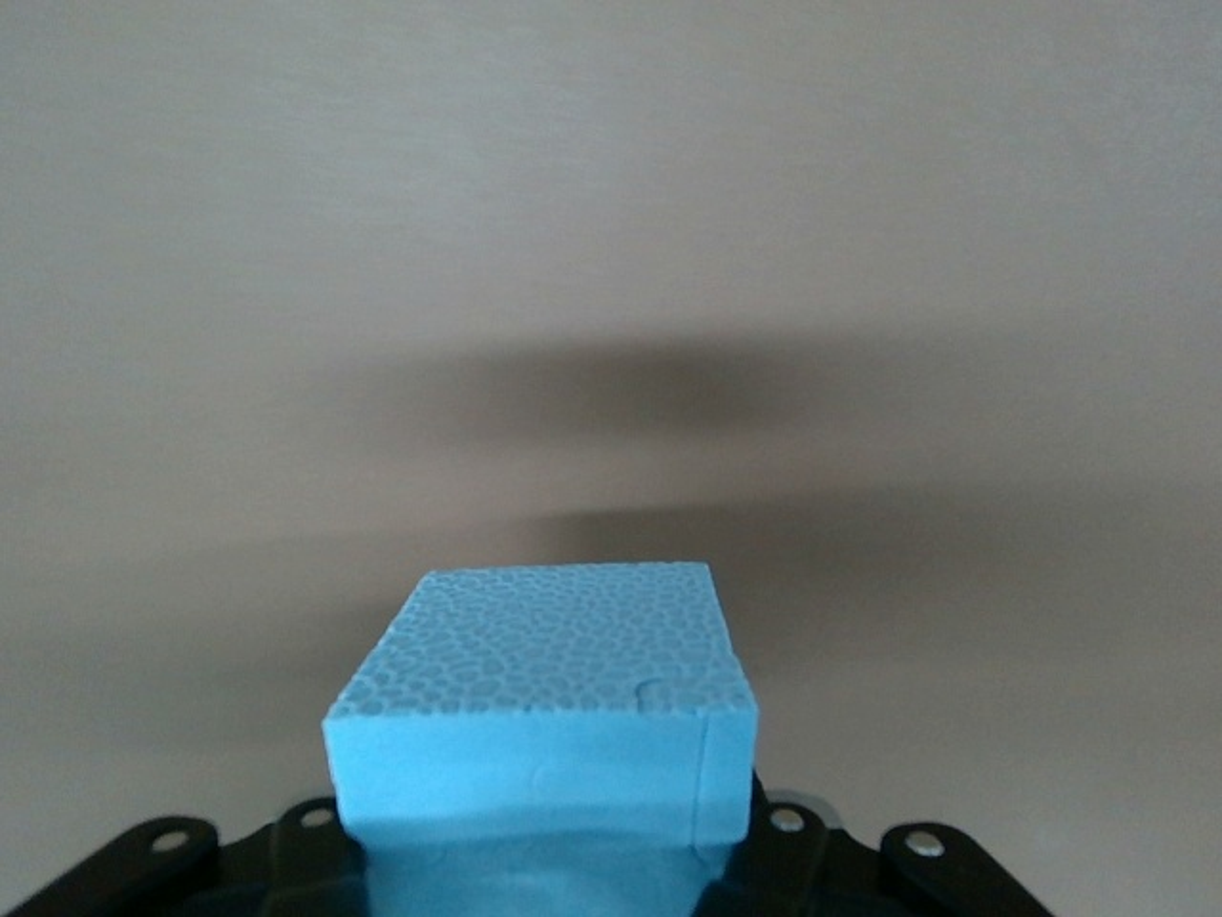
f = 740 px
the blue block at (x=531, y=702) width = 5.8 centimetres
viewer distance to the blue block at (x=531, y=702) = 10.1 centimetres
